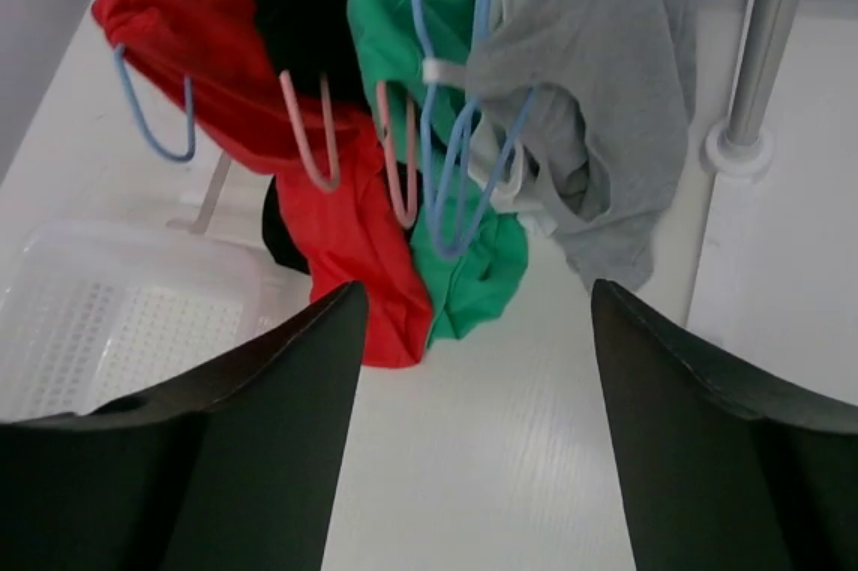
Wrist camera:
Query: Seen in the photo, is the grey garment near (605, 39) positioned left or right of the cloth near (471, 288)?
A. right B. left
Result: A
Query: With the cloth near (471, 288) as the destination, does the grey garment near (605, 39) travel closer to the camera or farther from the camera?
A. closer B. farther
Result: B
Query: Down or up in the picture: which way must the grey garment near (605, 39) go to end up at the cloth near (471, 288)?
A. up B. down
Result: B
